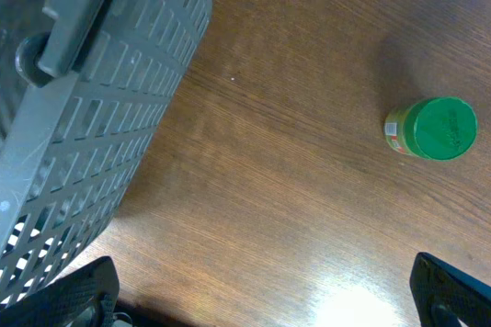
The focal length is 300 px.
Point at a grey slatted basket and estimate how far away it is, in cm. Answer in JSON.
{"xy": [86, 119], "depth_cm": 18.3}
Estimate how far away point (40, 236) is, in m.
0.202
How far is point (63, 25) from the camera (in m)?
0.124
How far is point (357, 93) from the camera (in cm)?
38.3
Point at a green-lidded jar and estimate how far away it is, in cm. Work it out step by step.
Pixel: (432, 128)
Edges: (431, 98), (431, 159)
Apparent span = 159 − 98 = 61 px
True span ≈ 6.2 cm
Depth = focal length × true span / apparent span = 300 × 6.2 / 61 = 30.5 cm
